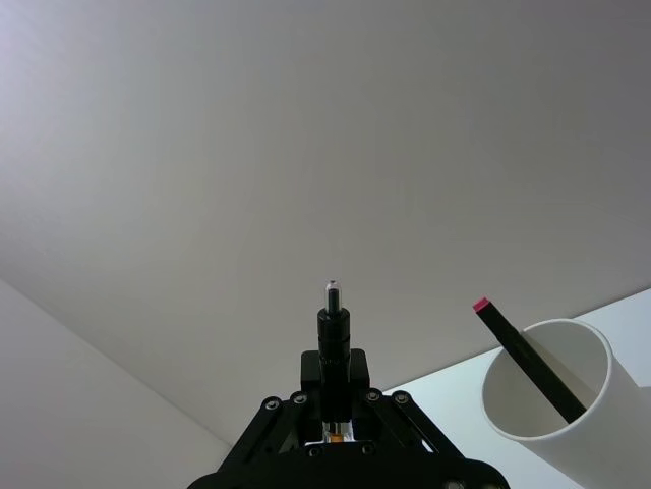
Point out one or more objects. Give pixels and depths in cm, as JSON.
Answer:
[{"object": "pen", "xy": [333, 321], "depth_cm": 14.8}]

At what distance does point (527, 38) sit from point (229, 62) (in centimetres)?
25.4

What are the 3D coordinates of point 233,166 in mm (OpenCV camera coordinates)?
(-100, -87, 446)

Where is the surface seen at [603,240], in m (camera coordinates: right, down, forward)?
(0.250, -0.004, 0.354)

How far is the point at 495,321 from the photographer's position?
11.23 inches

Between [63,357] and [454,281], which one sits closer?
[454,281]

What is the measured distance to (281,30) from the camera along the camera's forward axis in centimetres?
34.5

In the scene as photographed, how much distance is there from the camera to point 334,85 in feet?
1.176

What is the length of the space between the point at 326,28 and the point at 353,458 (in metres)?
0.330

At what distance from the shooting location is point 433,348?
19.80 inches

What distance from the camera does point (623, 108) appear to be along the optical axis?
0.968ft

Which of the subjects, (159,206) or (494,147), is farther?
(159,206)

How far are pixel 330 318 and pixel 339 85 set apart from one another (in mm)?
269

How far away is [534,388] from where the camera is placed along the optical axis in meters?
0.289

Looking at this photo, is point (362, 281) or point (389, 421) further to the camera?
point (362, 281)

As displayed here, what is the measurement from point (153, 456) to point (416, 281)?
1.957 ft

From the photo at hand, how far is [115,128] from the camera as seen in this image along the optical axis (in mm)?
466

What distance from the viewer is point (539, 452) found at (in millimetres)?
230
